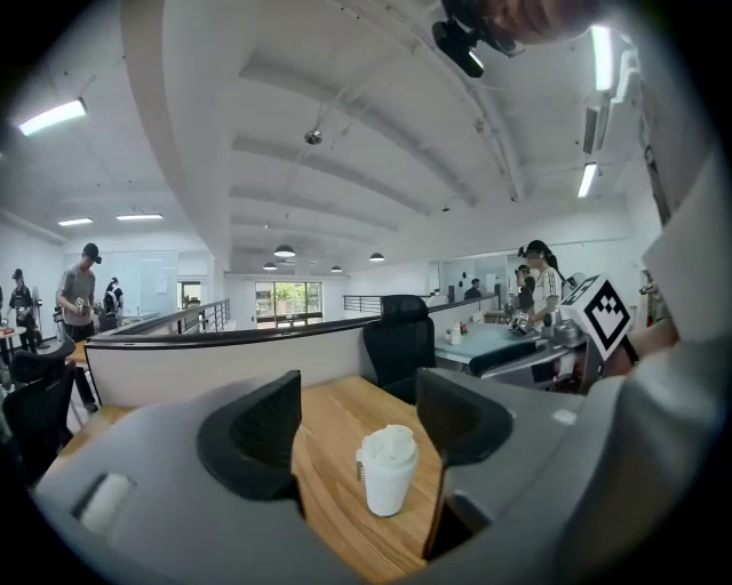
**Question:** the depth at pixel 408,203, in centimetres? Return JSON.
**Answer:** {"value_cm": 467.2}

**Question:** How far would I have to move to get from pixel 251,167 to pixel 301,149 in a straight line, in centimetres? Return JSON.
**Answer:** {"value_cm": 115.2}

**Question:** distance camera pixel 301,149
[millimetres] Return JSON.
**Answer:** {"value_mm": 2557}

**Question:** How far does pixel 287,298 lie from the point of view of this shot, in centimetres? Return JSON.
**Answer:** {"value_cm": 607.1}

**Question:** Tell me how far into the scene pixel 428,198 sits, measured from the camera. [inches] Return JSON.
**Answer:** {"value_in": 176.0}

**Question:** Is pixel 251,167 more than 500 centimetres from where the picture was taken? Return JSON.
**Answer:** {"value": false}

